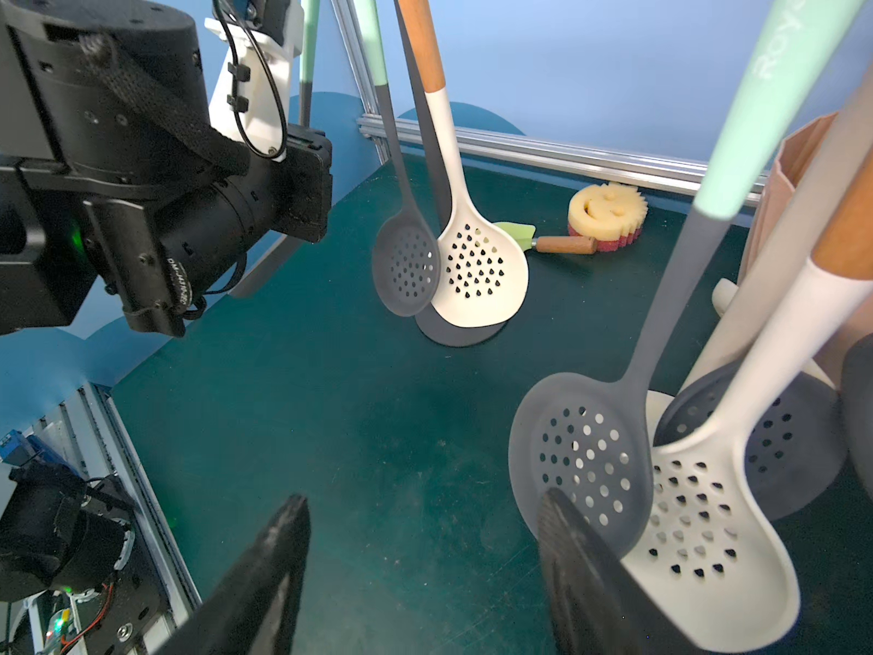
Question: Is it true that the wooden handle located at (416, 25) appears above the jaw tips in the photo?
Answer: yes

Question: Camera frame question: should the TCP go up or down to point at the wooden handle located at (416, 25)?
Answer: up

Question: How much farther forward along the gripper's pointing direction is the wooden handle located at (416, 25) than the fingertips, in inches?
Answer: 9.2

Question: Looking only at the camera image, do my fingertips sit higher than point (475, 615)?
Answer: yes

